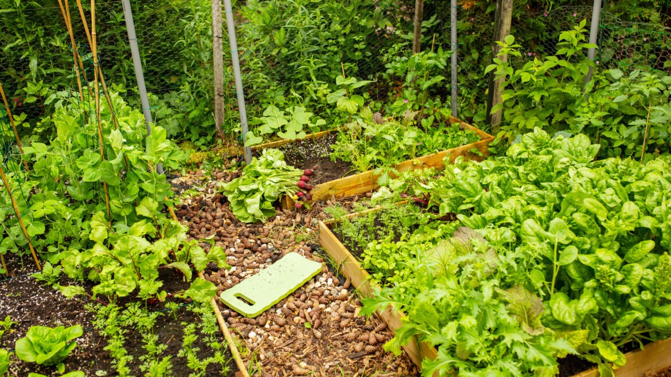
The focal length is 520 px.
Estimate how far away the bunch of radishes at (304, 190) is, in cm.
399.2
